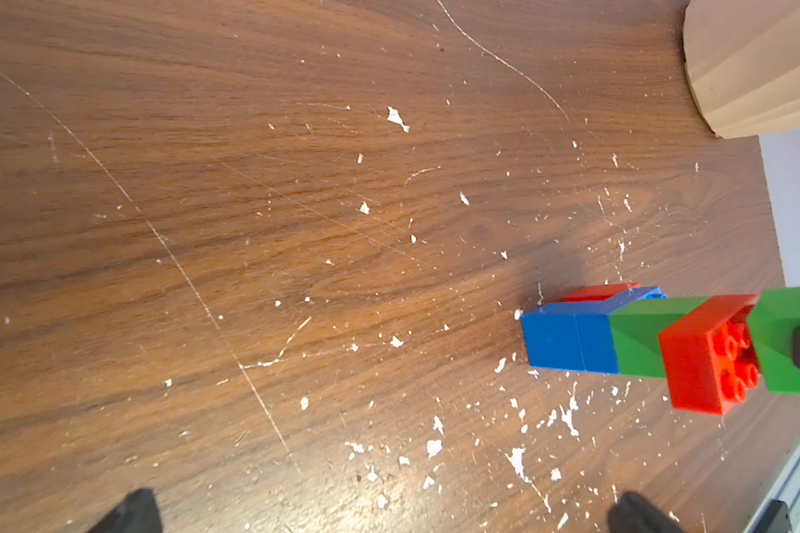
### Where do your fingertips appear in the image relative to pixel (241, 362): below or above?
below

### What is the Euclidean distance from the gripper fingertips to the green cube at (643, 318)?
19.2 cm

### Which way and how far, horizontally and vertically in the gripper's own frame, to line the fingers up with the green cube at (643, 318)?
right 13.5 cm, down 5.4 cm

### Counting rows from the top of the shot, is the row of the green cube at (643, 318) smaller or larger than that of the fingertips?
smaller

